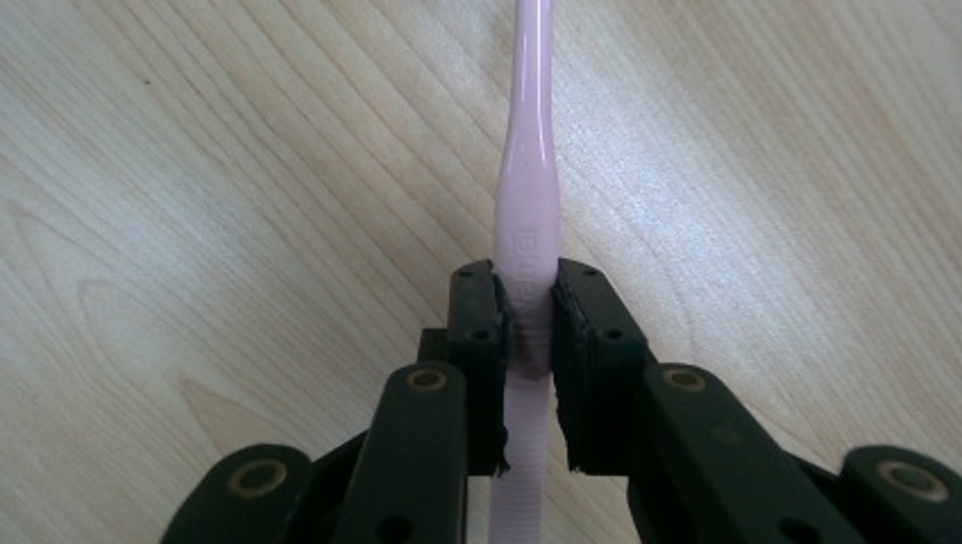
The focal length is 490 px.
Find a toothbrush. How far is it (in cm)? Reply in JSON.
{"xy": [525, 207], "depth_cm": 9.2}
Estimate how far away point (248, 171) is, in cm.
14.4
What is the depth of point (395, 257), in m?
0.146
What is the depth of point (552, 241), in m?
0.095
